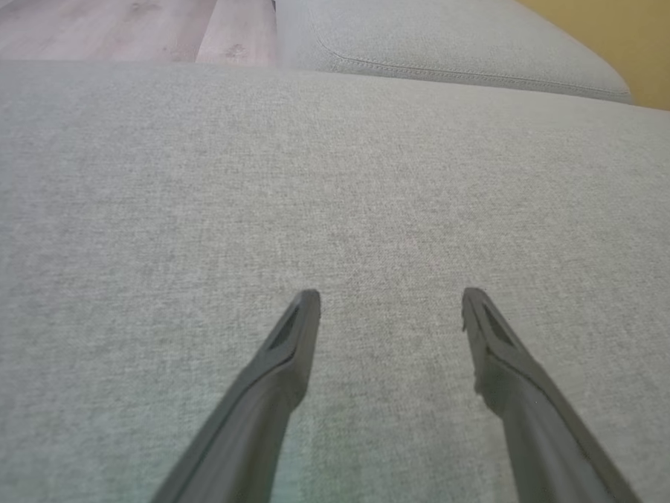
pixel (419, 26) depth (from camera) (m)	0.52
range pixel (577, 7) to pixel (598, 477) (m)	0.99
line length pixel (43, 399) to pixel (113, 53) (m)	1.39
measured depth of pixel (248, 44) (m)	1.39
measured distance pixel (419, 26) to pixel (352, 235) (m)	0.49
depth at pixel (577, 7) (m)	0.71
